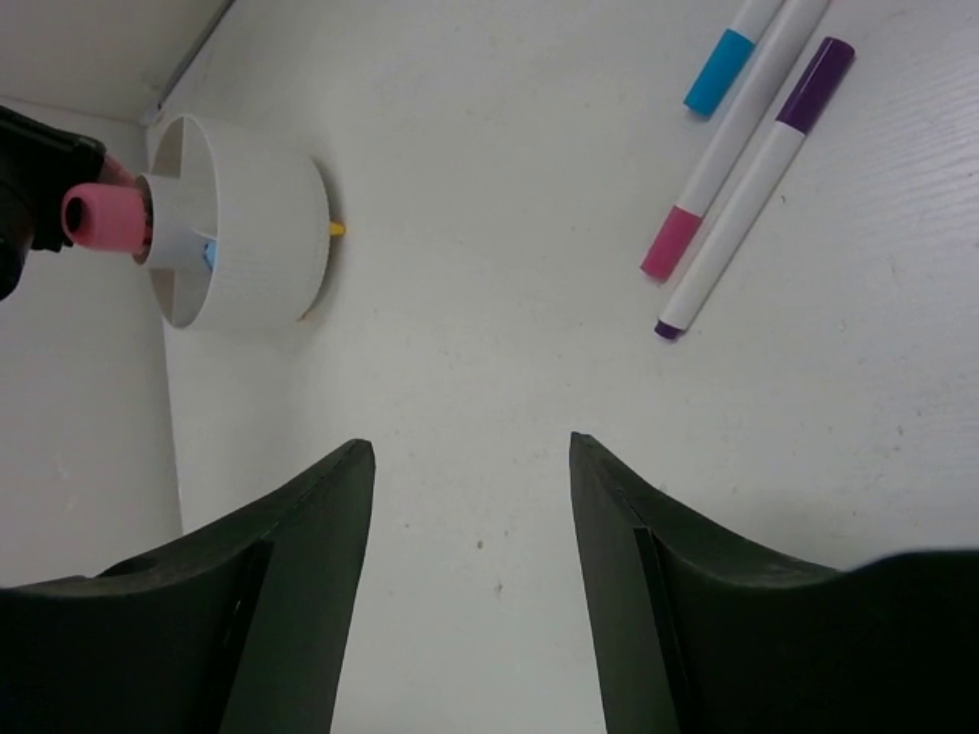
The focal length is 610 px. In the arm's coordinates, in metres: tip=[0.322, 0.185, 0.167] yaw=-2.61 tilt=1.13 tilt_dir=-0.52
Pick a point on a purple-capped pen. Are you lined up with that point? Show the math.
Purple-capped pen: at (834, 57)
Where the gripper would land if lowered straight down: (729, 422)
Offset right in the picture ≈ 0.046 m
Offset up in the picture ≈ 0.130 m
Picture right, in the arm's axes = (cos(yaw), sin(yaw)) = (cos(-2.61), sin(-2.61)) = (-0.862, -0.507)
Picture up, in the arm's axes = (-sin(yaw), cos(yaw)) = (0.507, -0.862)
Move = offset right * picture right + offset up * picture up = 0.046 * (-0.862, -0.507) + 0.130 * (0.507, -0.862) = (0.026, -0.135) m
New position = tip + move = (0.322, 0.185) + (0.026, -0.135) = (0.348, 0.050) m
Distance to move = sqrt(0.026^2 + (-0.135)^2) = 0.137 m
Lined up (within 0.02 m)? 0.137 >= 0.02, so no
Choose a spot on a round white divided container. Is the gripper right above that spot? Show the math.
Round white divided container: at (233, 190)
Where the gripper would land if lowered straight down: (729, 422)
Offset right in the picture ≈ -0.285 m
Offset up in the picture ≈ 0.146 m
Picture right, in the arm's axes = (cos(yaw), sin(yaw)) = (cos(-2.61), sin(-2.61)) = (-0.862, -0.507)
Picture up, in the arm's axes = (-sin(yaw), cos(yaw)) = (0.507, -0.862)
Move = offset right * picture right + offset up * picture up = -0.285 * (-0.862, -0.507) + 0.146 * (0.507, -0.862) = (0.320, 0.019) m
New position = tip + move = (0.322, 0.185) + (0.320, 0.019) = (0.642, 0.204) m
Distance to move = sqrt(0.320^2 + 0.019^2) = 0.321 m
Lined up (within 0.02 m)? 0.321 >= 0.02, so no
